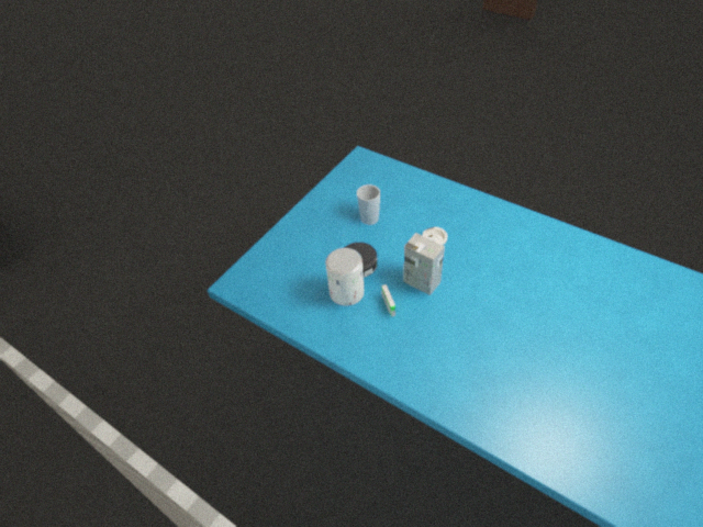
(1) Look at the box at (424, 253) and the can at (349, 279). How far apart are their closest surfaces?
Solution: approximately 0.090 metres
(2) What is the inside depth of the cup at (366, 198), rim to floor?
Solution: approximately 0.078 metres
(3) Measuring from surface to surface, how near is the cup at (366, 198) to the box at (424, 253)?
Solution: approximately 0.166 metres
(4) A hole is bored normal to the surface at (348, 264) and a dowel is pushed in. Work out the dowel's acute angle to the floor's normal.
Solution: approximately 1 deg
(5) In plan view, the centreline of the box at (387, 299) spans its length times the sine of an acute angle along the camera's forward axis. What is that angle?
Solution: approximately 73 deg
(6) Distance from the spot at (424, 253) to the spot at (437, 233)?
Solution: approximately 0.203 metres
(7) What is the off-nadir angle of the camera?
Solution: approximately 41 deg
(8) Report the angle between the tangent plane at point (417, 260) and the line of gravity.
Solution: approximately 0 deg
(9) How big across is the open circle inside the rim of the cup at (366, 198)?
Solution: approximately 0.050 metres
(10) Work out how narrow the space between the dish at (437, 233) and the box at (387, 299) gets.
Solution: approximately 0.164 metres
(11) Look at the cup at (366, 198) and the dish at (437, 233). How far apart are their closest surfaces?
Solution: approximately 0.120 metres
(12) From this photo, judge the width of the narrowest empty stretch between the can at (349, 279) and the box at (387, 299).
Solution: approximately 0.040 metres
